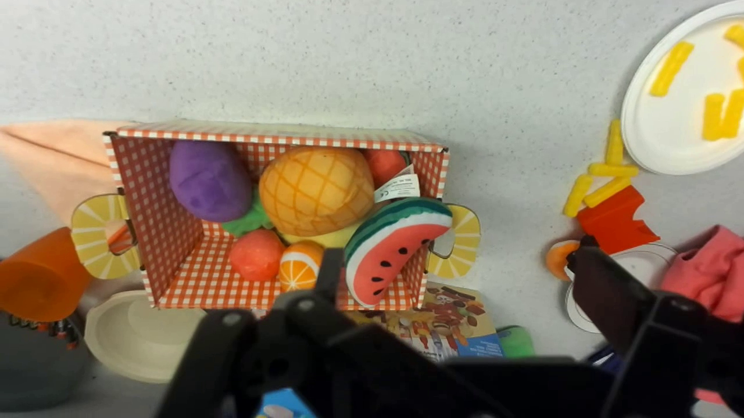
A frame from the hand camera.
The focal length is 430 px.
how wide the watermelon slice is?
4.9 cm
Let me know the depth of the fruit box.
42.7 cm
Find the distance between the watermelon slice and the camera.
34.8 cm
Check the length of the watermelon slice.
11.0 cm
